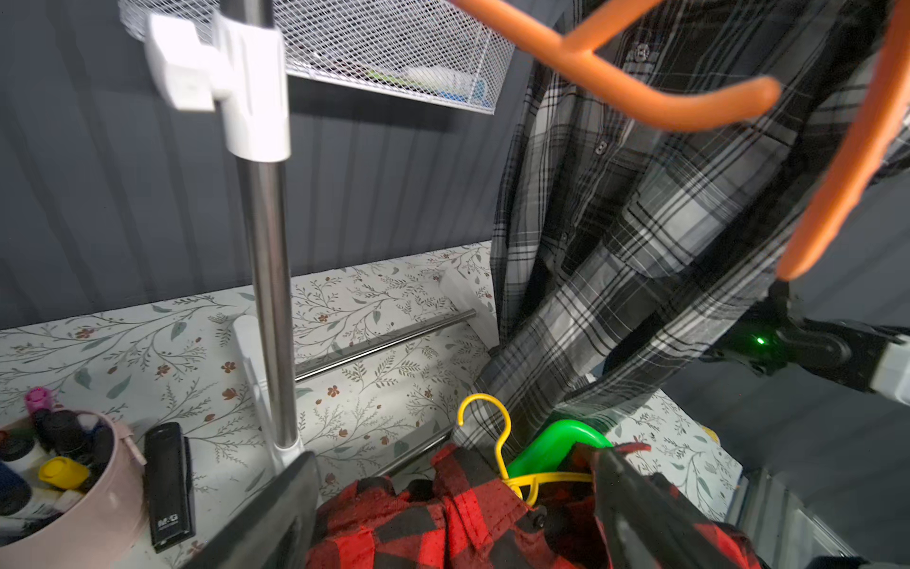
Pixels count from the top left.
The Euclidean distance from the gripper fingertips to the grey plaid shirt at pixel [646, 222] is 26.1 centimetres.
